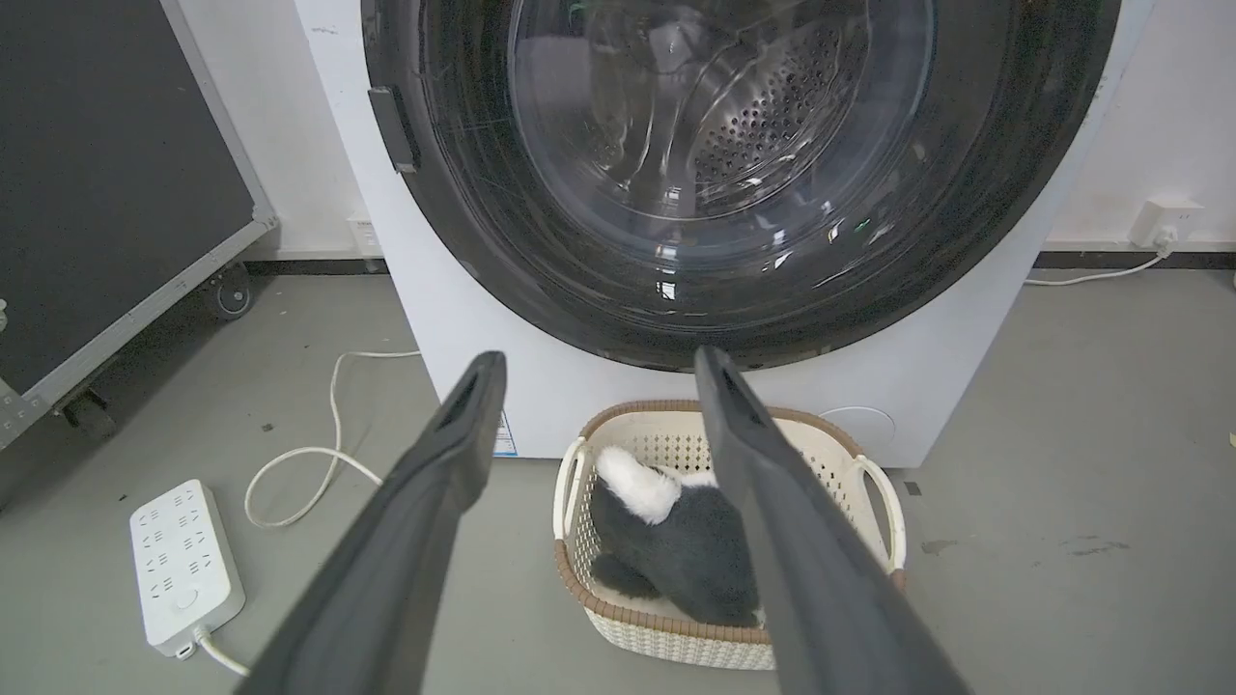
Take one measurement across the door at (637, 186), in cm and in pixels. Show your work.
Actual span ≈ 46.8 cm
Edges: (406, 186), (1044, 186)
Apparent span = 1044 - 406 = 638 px
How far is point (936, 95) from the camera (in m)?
0.32
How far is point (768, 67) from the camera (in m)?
0.36
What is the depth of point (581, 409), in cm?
56.5
